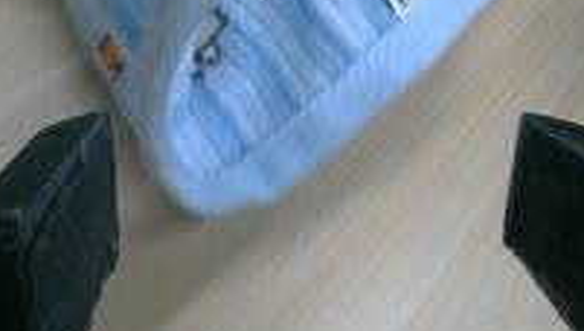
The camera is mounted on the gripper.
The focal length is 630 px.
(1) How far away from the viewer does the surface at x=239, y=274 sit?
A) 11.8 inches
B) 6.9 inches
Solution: B
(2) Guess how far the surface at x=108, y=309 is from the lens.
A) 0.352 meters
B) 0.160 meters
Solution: B
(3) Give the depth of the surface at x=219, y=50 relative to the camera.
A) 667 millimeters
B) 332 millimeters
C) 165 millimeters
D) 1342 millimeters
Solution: C
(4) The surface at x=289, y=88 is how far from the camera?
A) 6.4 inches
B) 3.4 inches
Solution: A
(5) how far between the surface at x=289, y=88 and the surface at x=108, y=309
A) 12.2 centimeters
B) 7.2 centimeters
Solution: B
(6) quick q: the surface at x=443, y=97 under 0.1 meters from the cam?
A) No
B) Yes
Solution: A
